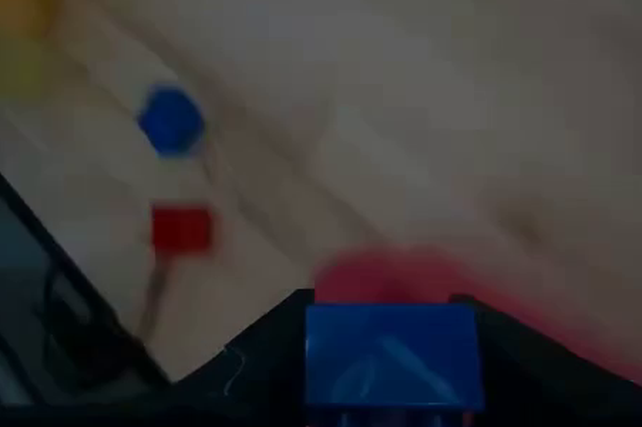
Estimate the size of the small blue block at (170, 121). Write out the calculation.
Real size ~ 3.9 cm
Endpoints: (148, 99), (192, 144)
Size in pixels = sqrt((192 - 148)**2 + (144 - 99)**2) = 63 px
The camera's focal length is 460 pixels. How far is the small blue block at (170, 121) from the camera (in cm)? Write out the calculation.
Depth = focal length * real size / size in pixels = 460 * 3.9 / 63 = 28.5 cm
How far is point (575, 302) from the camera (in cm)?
20.3
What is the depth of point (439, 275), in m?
0.233
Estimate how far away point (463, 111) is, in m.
0.219
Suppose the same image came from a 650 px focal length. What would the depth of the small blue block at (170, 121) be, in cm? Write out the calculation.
Depth = focal length * real size / size in pixels = 650 * 3.9 / 63 = 40.2 cm
